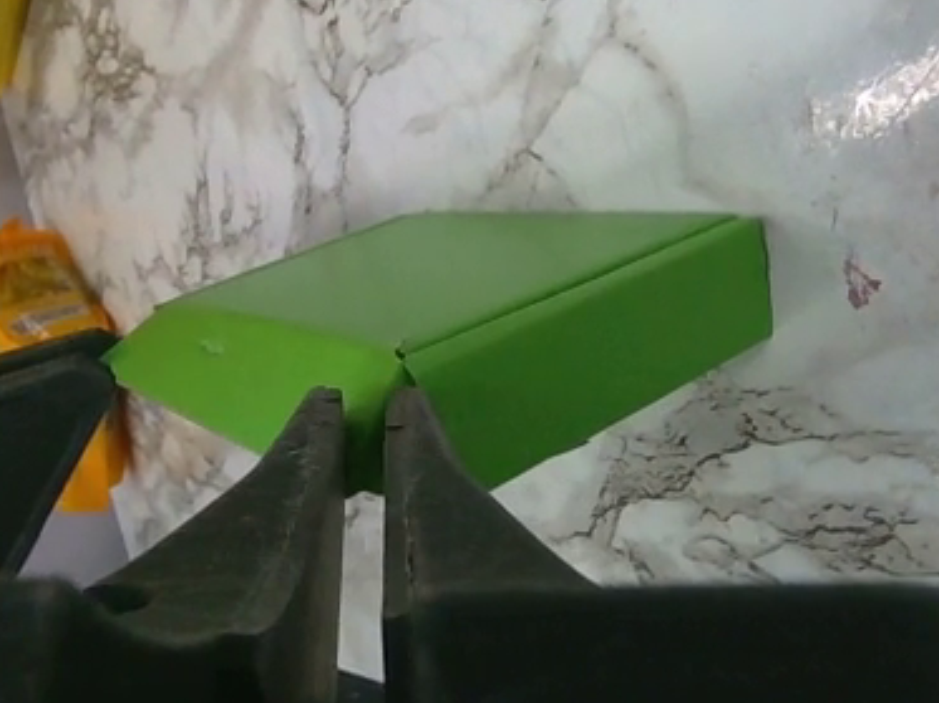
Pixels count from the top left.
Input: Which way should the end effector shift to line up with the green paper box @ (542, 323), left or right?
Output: Right.
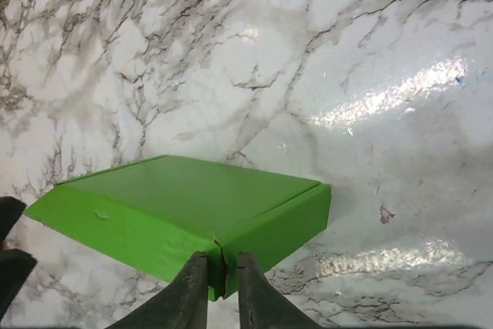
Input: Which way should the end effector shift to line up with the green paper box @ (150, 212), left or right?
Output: Left.
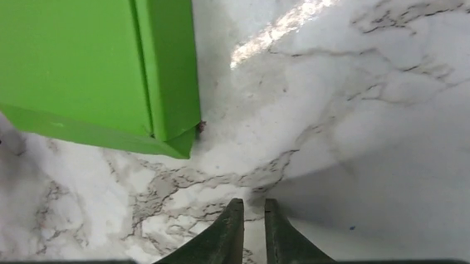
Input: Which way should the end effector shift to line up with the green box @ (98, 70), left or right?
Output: Left.
